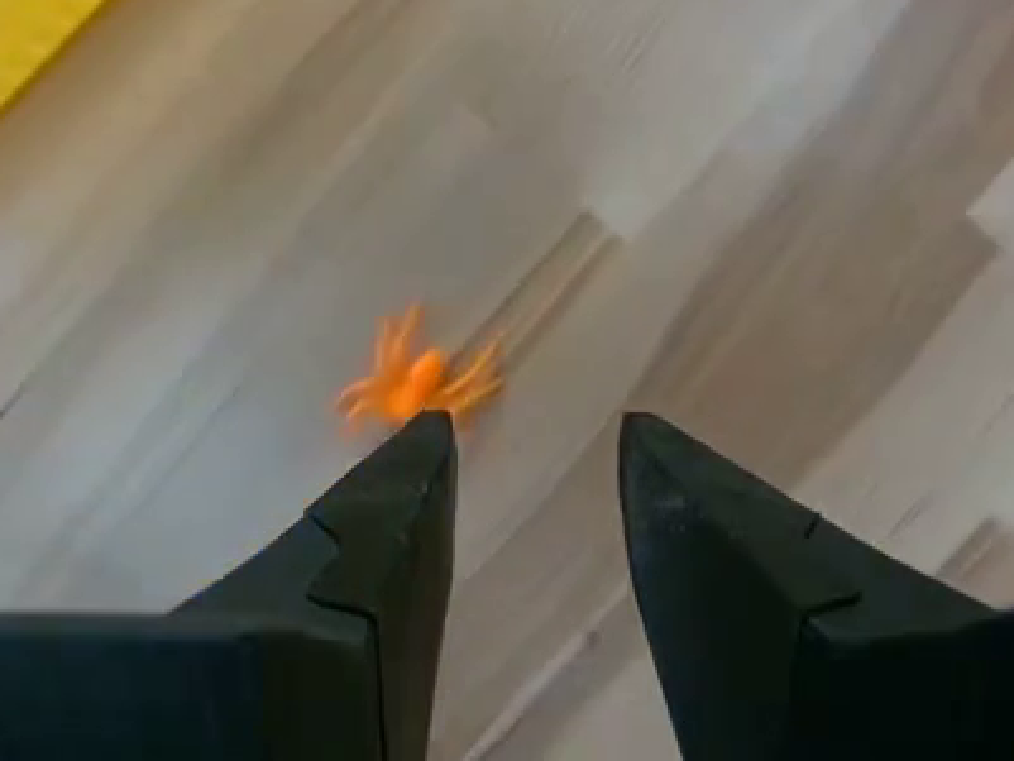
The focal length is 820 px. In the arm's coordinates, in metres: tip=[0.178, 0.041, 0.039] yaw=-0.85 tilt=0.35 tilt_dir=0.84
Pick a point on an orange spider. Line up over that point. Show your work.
Orange spider: at (410, 380)
Spot straight below the gripper: (535, 409)
Offset right in the image ~ -0.025 m
Offset up in the image ~ 0.006 m
Image right, in the arm's axes = (cos(yaw), sin(yaw)) = (cos(-0.85), sin(-0.85)) = (0.660, -0.751)
Image up, in the arm's axes = (-sin(yaw), cos(yaw)) = (0.751, 0.660)
Move = offset right * image right + offset up * image up = -0.025 * (0.660, -0.751) + 0.006 * (0.751, 0.660) = (-0.012, 0.023) m
New position = tip + move = (0.178, 0.041) + (-0.012, 0.023) = (0.166, 0.064) m
Distance to move = sqrt((-0.012)**2 + 0.023**2) = 0.026 m
Lined up before the move (within 0.02 m)? 0.026 >= 0.02, so no
